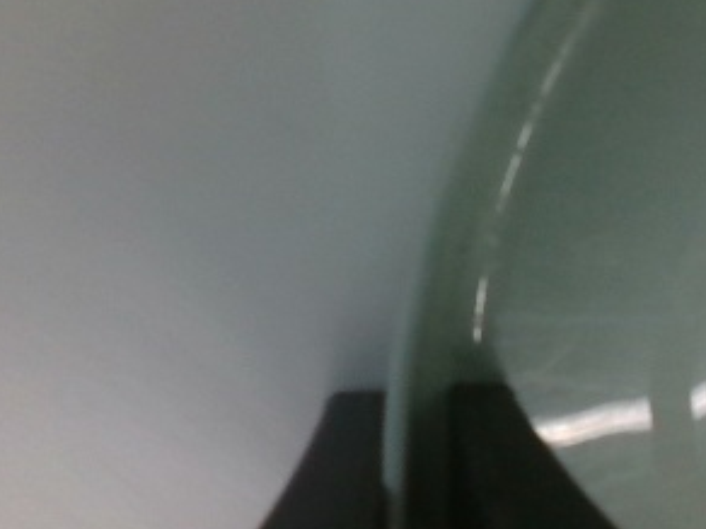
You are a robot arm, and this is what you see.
How far back from the lens is the spot at pixel (88, 455)?
[1] 11.5 cm [2] 7.8 cm
1
What's the distance to the spot at pixel (467, 491) from the camera position?
[1] 18.9 cm [2] 9.6 cm
2
How far into the scene is the spot at pixel (559, 59), counting from the camera?
[1] 29.9 cm [2] 17.3 cm [3] 10.0 cm
3
Roughly how far is the spot at pixel (88, 455) from the spot at pixel (76, 237) in the actual scene?
[1] 4.2 cm [2] 2.5 cm [3] 1.5 cm [4] 0.9 cm
2
Is it more than 18 cm from the camera to the spot at pixel (119, 189)?
[1] Yes [2] No
2
Depth estimate for the spot at pixel (76, 237), please.
[1] 5.8 cm [2] 3.3 cm [3] 10.3 cm [4] 1.8 cm
3
I'd like the distance from the camera to the spot at pixel (637, 182).
[1] 10.7 cm [2] 6.6 cm [3] 17.2 cm
1
